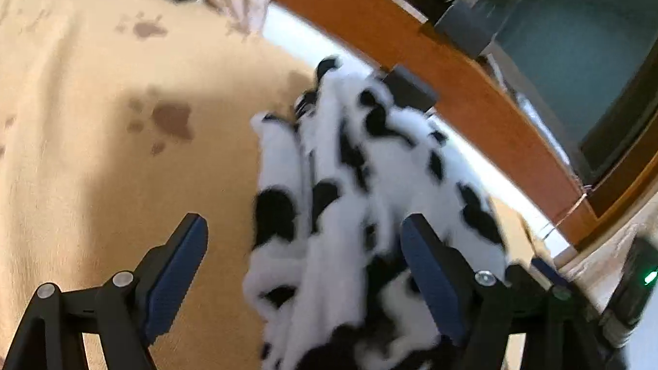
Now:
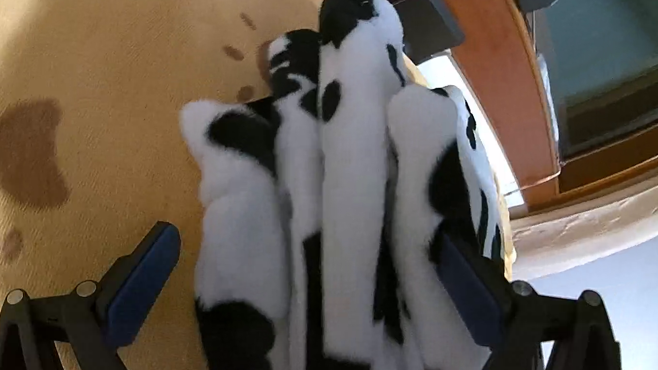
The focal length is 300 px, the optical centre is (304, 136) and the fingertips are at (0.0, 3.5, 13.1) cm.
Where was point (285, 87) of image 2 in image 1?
[305, 109]
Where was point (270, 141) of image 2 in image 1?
[295, 130]
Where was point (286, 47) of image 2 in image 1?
[302, 99]
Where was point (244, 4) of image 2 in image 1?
[279, 86]
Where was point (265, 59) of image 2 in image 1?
[293, 108]
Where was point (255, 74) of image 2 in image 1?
[288, 114]
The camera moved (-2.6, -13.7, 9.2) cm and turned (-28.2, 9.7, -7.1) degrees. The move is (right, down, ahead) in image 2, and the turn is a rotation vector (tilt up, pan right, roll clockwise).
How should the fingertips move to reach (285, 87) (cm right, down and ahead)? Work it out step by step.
Same point in image 1: (305, 109)
Lens distortion: small
With the camera's turn undone = (305, 109) rotated by (28.2, -9.7, 7.1) degrees = (263, -66)
Parallax in y = -66 - 87 = -153 px
Pixels from centre = -66 - 136 = -202 px
Depth = (focal length * move down - pixels from centre * move ahead) / parallax = (300 * (-13.7) - (-202) * 9.2) / (-153) = (-4110 - (-1858.4)) / (-153) = -2251.6 / (-153) = 14.7 cm
Right of the camera = (x - centre x) * depth / focal length = (285 - 304) * 14.7 / 300 = -0.9 cm
Down from the camera = (y - centre y) * depth / focal length = (87 - 136) * 14.7 / 300 = -2.4 cm
From the fingertips = (right, down, depth) - fingertips = (-0.9, -2.4, 14.7) - (0.0, 3.5, 13.1) = (-0.9, -5.9, 1.6) cm
Between the fingers? no
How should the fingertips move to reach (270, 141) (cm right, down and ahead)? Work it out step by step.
Same point in image 1: (295, 130)
Lens distortion: small
With the camera's turn undone = (295, 130) rotated by (28.2, -9.7, 7.1) degrees = (249, -40)
Parallax in y = -40 - 141 = -181 px
Pixels from centre = -40 - 136 = -176 px
Depth = (focal length * move down - pixels from centre * move ahead) / parallax = (300 * (-13.7) - (-176) * 9.2) / (-181) = (-4110 - (-1619.2)) / (-181) = -2490.8 / (-181) = 13.8 cm
Right of the camera = (x - centre x) * depth / focal length = (270 - 304) * 13.8 / 300 = -1.6 cm
Down from the camera = (y - centre y) * depth / focal length = (141 - 136) * 13.8 / 300 = 0.2 cm
From the fingertips = (right, down, depth) - fingertips = (-1.6, 0.2, 13.8) - (0.0, 3.5, 13.1) = (-1.6, -3.3, 0.7) cm
Between the fingers? no
